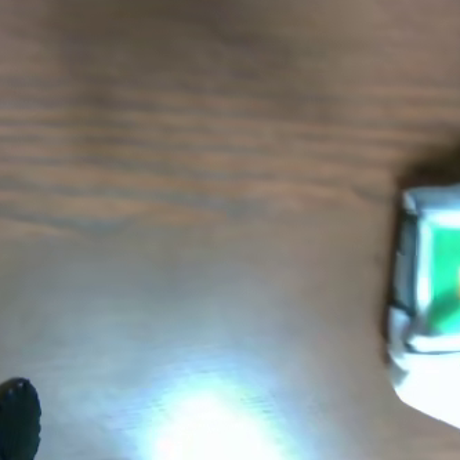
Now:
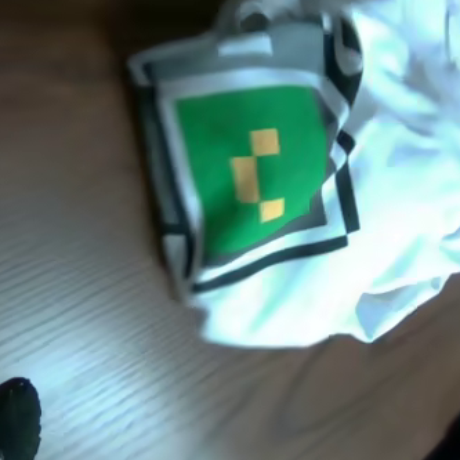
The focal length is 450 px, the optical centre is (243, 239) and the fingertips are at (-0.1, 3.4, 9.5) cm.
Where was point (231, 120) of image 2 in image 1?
out of view
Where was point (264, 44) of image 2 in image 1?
out of view
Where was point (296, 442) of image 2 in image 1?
out of view
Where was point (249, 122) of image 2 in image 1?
out of view
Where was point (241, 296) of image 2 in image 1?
[441, 368]
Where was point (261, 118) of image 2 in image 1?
out of view
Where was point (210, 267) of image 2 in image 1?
[426, 336]
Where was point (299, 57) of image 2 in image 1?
out of view
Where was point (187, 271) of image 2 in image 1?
[405, 335]
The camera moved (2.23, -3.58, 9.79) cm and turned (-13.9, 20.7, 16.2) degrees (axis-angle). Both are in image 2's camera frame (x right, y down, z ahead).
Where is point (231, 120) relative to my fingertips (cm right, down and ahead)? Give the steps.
Match in image 1: out of view, so can't triangulate
Estimated depth: about 15.4 cm
Right of the camera = (x - centre x) * depth / focal length = (231 - 243) * 15.4 / 450 = -0.4 cm
Down from the camera = (y - centre y) * depth / focal length = (120 - 239) * 15.4 / 450 = -4.1 cm
Offset = (right, down, depth) - fingertips = (-0.4, -4.1, 15.4) - (-0.1, 3.4, 9.5) = (-0.3, -7.5, 5.9) cm
Between the fingers? no
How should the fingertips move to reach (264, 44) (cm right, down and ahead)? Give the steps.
Match in image 1: out of view, so can't triangulate
Estimated depth: about 15.3 cm
Right of the camera = (x - centre x) * depth / focal length = (264 - 243) * 15.3 / 450 = 0.7 cm
Down from the camera = (y - centre y) * depth / focal length = (44 - 239) * 15.3 / 450 = -6.6 cm
Offset = (right, down, depth) - fingertips = (0.7, -6.6, 15.3) - (-0.1, 3.4, 9.5) = (0.8, -10.0, 5.8) cm
Between the fingers? no
